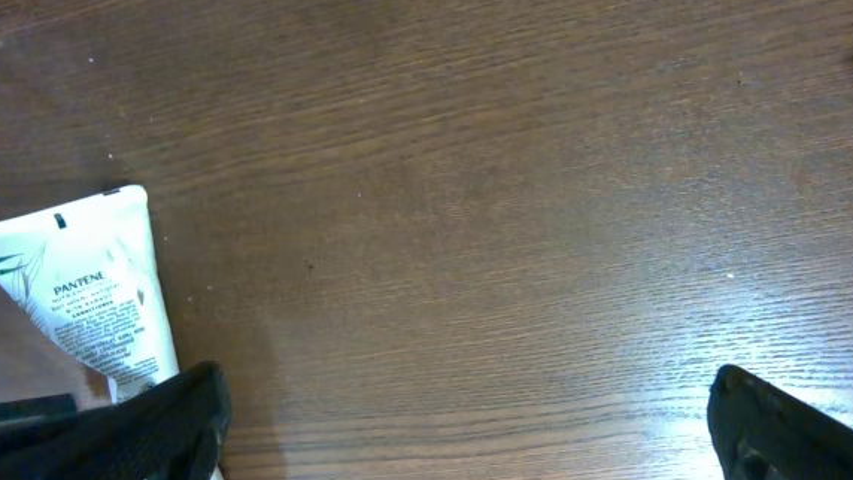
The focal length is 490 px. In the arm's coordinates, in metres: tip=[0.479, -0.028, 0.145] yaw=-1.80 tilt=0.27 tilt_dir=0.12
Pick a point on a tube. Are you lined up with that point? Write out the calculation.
Tube: pixel (73, 251)
Going straight down, the gripper lands at: (495, 232)
Error right in the picture ≈ -0.208 m
Error up in the picture ≈ -0.011 m
Picture right, in the arm's axes = (cos(yaw), sin(yaw)) = (cos(-1.80), sin(-1.80)) = (-0.227, -0.974)
Picture up, in the arm's axes = (-sin(yaw), cos(yaw)) = (0.974, -0.227)
Move = error right × picture right + error up × picture up = -0.208 × (-0.227, -0.974) + (-0.011) × (0.974, -0.227) = (0.037, 0.205) m
Goal = tip + move = (0.479, -0.028) + (0.037, 0.205) = (0.516, 0.177) m
Length of the move = √(0.037² + 0.205²) = 0.208 m
Lined up (within 0.02 m)? 0.208 ≥ 0.02, so no
